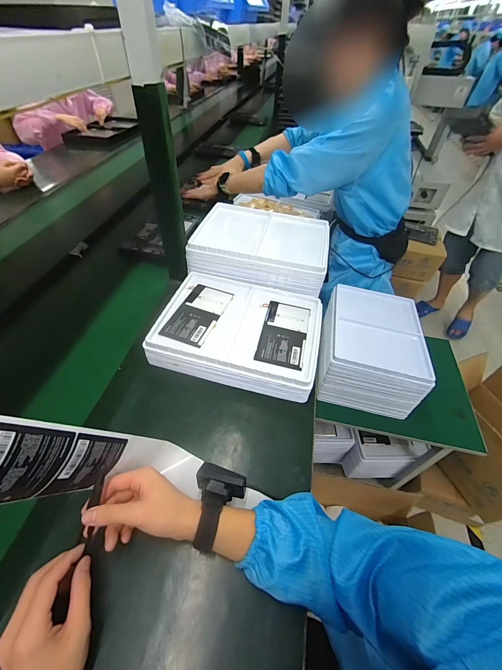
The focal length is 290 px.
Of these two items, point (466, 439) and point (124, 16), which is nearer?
point (124, 16)

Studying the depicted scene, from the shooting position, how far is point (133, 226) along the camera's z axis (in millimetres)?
950

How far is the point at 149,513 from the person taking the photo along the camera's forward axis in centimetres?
33.7

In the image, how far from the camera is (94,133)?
1.525m

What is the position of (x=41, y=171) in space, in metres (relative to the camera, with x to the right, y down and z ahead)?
(-1.125, -0.875, 1.509)

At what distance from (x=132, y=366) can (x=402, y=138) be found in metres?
0.901

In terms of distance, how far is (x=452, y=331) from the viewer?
1.644 m

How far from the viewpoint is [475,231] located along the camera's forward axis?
128.7cm

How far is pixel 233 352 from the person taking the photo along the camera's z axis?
53.9 centimetres

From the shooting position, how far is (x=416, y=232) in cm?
141.6

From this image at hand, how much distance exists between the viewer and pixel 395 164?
32.00 inches

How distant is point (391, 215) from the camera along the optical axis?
2.989ft

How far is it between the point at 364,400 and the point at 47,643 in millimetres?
712

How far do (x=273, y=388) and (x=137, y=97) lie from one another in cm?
54.4

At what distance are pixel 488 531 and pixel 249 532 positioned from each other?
1144mm

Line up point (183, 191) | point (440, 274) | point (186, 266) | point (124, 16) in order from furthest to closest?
1. point (440, 274)
2. point (183, 191)
3. point (186, 266)
4. point (124, 16)

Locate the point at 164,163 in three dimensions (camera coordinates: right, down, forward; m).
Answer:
(-0.163, -0.318, 0.529)

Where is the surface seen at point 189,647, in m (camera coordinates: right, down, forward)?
(-0.072, 0.363, 0.330)

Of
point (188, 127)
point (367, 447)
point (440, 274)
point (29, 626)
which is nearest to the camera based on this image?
point (29, 626)

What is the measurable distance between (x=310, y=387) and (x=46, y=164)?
1844mm

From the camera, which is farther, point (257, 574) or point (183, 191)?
point (183, 191)

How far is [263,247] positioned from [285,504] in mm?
523
